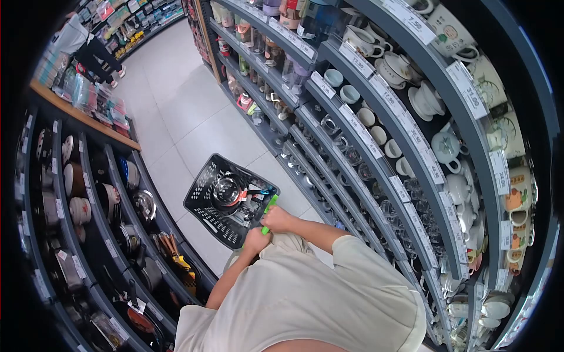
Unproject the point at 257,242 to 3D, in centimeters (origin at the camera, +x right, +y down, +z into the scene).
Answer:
(-11.0, 21.5, 57.0)

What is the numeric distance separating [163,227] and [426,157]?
1654 millimetres

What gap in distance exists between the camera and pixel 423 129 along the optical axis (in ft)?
1.224

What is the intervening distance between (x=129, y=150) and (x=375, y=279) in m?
1.897

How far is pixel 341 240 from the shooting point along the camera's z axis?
38.9 centimetres

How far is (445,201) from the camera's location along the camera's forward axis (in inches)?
12.86

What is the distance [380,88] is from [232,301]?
537mm

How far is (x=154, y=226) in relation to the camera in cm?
114.6

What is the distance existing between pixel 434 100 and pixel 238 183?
1187mm

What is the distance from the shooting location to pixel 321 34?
1.465 ft

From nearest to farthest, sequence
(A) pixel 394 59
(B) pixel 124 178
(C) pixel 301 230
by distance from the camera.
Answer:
(A) pixel 394 59
(C) pixel 301 230
(B) pixel 124 178

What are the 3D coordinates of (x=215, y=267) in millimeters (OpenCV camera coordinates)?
(-645, 776, 1332)

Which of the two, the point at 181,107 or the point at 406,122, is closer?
the point at 406,122

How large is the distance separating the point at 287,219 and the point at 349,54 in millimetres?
511

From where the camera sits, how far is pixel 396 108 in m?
0.328

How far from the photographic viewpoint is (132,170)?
109.9 centimetres

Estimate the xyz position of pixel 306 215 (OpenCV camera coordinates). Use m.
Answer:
(0.148, 0.333, 1.589)

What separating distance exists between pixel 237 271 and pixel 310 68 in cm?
64.5

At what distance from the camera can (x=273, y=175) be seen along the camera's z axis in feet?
5.085

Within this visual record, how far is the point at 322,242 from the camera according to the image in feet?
1.428

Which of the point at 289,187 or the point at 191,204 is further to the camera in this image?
the point at 289,187

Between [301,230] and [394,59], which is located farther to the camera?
[301,230]

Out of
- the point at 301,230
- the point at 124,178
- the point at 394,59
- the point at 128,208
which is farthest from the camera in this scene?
the point at 124,178
